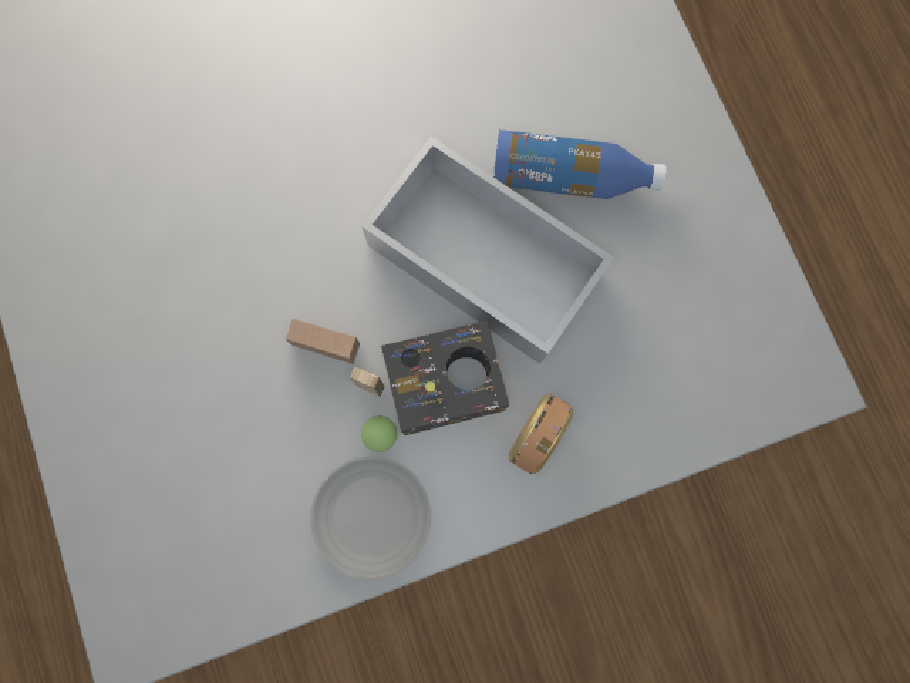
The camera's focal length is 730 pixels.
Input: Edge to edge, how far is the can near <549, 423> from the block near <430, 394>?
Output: 2.7 cm
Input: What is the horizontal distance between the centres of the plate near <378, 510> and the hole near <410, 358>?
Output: 17.1 cm
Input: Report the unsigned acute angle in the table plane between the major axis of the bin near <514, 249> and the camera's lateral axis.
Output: 35 deg
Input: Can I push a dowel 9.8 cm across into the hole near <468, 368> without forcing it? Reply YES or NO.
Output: NO
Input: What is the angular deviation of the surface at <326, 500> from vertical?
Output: 65 deg
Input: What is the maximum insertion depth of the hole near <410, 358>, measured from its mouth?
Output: 1.2 cm
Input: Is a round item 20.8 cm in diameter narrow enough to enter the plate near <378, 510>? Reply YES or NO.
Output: NO
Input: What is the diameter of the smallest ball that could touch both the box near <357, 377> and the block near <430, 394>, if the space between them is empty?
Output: 0.9 cm
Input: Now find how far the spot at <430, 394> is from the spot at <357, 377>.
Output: 7.8 cm
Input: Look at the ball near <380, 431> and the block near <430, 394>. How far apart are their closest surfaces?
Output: 0.6 cm
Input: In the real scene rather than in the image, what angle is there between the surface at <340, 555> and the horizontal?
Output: 24 deg
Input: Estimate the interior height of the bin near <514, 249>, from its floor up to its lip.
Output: 6.0 cm
